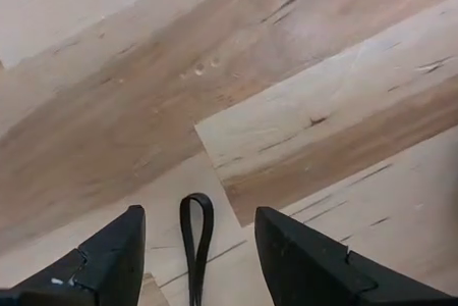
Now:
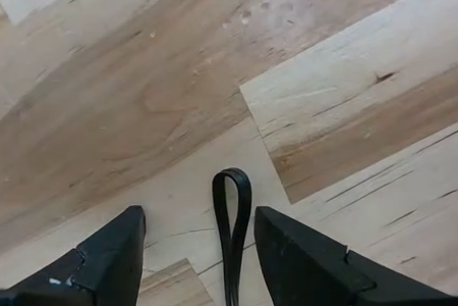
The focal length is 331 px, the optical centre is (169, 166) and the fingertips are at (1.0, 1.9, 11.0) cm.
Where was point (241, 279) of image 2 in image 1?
[204, 291]
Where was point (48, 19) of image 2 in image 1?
[35, 66]
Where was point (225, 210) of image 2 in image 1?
[190, 229]
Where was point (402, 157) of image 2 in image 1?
[337, 189]
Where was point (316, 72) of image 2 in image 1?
[259, 116]
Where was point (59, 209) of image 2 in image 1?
[39, 224]
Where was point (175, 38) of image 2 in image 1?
[140, 84]
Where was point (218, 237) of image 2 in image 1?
[182, 252]
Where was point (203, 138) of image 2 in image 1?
[164, 167]
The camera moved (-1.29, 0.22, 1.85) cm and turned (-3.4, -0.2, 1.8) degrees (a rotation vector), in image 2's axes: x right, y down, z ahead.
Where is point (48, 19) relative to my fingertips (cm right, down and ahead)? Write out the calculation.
Match in image 1: (35, 66)
Lens distortion: small
Corrected for the turn = (35, 66) rotated by (3.4, 0.2, -1.8) degrees = (30, 49)
Shift in y = 49 - 19 = 30 px
Pixels from centre = 49 - 166 = -117 px
Depth = (focal length · move down - pixels from centre · move ahead) / shift = (331 · 0.22 - (-117) · 1.85) / 30 = (72.82 - (-216.45)) / 30 = 289.27 / 30 = 9.6 cm
Right of the camera = (x - centre x) · depth / focal length = (48 - 169) · 9.6 / 331 = -3.5 cm
Down from the camera = (y - centre y) · depth / focal length = (19 - 166) · 9.6 / 331 = -4.3 cm
From the fingertips = (right, down, depth) - fingertips = (-3.5, -4.3, 9.6) - (1.0, 1.9, 11.0) = (-4.5, -6.2, -1.4) cm
Is that point where the fingertips would close? no
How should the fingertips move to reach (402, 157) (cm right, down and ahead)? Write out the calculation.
Match in image 1: (337, 189)
Lens distortion: small
Corrected for the turn = (337, 189) rotated by (3.4, 0.2, -1.8) degrees = (338, 164)
Shift in x = 338 - 402 = -64 px
Pixels from centre = 338 - 169 = 169 px
Depth = (focal length · move right - pixels from centre · move ahead) / shift = (331 · (-1.29) - 169 · 1.85) / (-64) = (-426.99 - 312.65) / (-64) = -739.64 / (-64) = 11.6 cm
Right of the camera = (x - centre x) · depth / focal length = (402 - 169) · 11.6 / 331 = 8.2 cm
Down from the camera = (y - centre y) · depth / focal length = (157 - 166) · 11.6 / 331 = -0.3 cm
From the fingertips = (right, down, depth) - fingertips = (8.2, -0.3, 11.6) - (1.0, 1.9, 11.0) = (7.2, -2.2, 0.6) cm
Is that point where the fingertips would close? no
